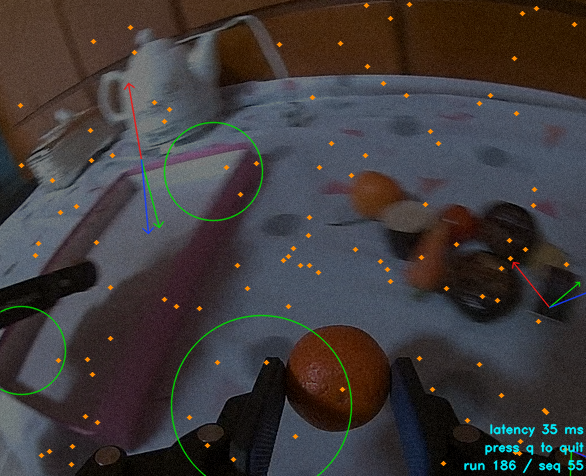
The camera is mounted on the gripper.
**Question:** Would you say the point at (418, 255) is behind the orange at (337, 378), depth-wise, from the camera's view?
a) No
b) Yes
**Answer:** b)

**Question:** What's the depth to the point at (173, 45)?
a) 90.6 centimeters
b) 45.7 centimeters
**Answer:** b)

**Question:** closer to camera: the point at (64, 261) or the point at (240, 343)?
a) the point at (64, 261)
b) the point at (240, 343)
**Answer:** b)

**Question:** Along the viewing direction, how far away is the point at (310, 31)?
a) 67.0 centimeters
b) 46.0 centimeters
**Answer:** b)

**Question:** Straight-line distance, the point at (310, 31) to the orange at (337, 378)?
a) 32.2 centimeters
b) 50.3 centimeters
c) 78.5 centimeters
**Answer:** b)

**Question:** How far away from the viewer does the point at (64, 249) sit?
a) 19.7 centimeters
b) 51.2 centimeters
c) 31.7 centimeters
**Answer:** c)

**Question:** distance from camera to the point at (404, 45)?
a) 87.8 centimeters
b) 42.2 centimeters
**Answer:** b)

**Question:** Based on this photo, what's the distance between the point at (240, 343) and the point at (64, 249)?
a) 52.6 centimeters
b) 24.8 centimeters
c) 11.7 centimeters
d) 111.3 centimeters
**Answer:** b)

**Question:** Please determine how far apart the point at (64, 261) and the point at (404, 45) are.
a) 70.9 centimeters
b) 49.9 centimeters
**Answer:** b)

